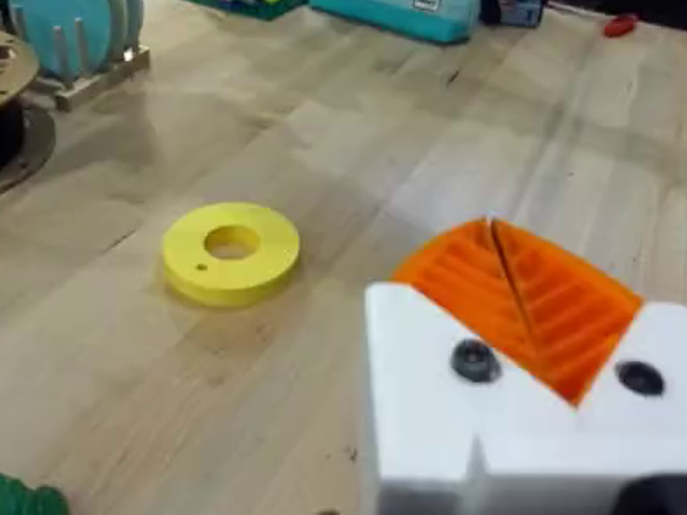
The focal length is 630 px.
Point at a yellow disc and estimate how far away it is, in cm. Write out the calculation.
Position in the image: (229, 243)
Edges: (163, 254), (297, 254)
Size in pixels = 297 − 163 = 134 px
Actual size ≈ 8.5 cm
Depth = focal length × actual size / size in pixels = 630 × 8.5 / 134 = 40.0 cm
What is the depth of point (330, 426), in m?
0.326
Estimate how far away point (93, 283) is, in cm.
39.8
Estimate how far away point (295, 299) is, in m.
0.400
